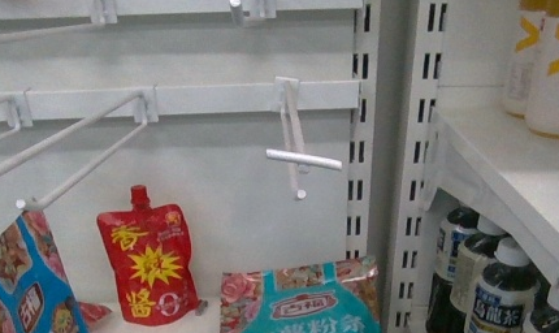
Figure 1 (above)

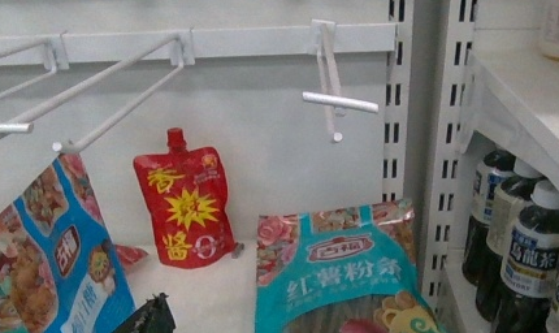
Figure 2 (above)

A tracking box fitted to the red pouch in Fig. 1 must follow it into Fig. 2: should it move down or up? up
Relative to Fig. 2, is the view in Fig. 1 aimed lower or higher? higher
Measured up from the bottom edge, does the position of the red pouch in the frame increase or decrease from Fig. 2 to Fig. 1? decrease
